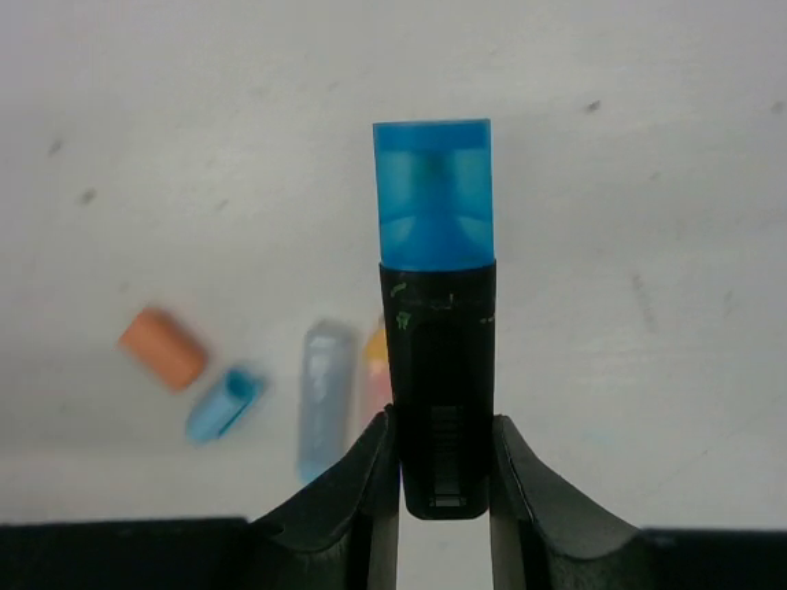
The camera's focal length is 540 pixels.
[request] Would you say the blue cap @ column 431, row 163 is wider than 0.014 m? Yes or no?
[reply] Yes.
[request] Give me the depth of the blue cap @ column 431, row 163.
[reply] 11.3 cm.
